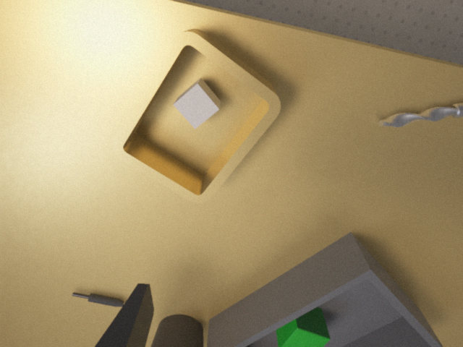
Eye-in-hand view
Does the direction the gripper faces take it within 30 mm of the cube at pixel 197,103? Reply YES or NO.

NO

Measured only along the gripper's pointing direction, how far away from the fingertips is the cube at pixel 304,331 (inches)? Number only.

5.1

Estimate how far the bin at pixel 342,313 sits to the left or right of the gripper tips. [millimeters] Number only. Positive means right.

+93

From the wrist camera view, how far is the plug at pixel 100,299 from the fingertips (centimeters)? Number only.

30.3

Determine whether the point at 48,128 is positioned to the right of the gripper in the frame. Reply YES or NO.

NO

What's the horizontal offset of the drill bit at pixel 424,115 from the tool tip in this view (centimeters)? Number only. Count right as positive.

+11.8

